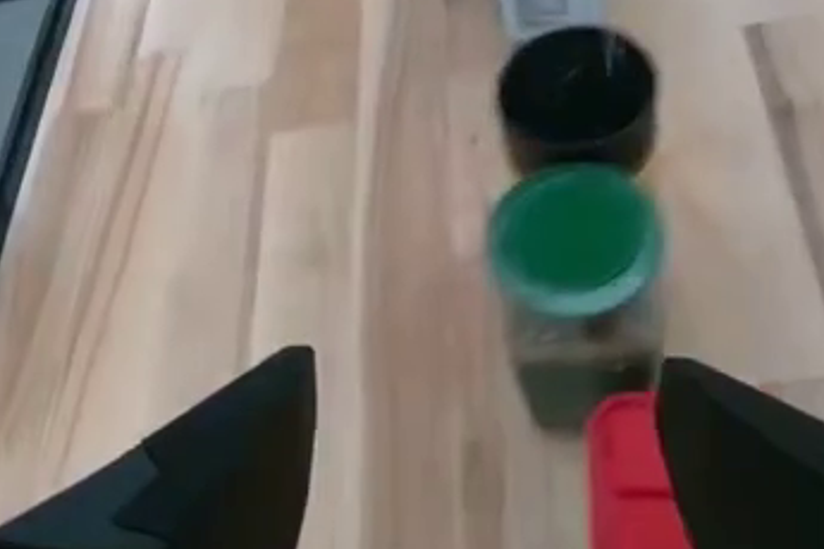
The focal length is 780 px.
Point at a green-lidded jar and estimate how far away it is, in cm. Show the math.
Pixel: (576, 235)
Opposite edges: (507, 310), (657, 278)
Apparent size = √((657 − 507)² + (310 − 278)²) = 153 px
Actual size ≈ 3.7 cm
Distance = focal length × actual size ÷ apparent size = 780 × 3.7 ÷ 153 = 18.9 cm
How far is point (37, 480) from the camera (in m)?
0.32
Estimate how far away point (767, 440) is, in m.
0.08
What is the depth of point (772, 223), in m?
0.30
